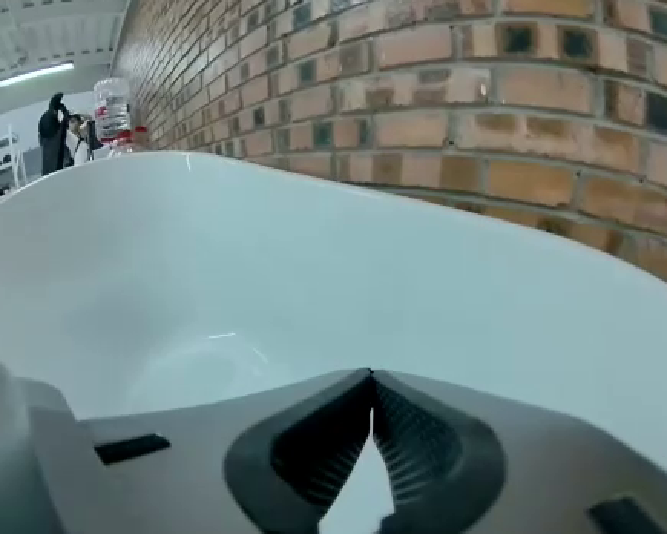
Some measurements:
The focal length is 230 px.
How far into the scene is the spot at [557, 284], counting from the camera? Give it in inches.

6.8 in

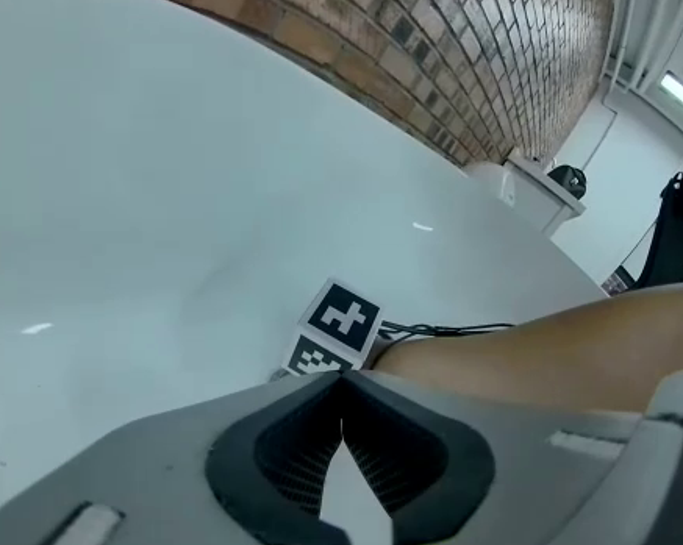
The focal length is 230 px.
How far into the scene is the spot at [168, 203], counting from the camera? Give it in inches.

10.0 in

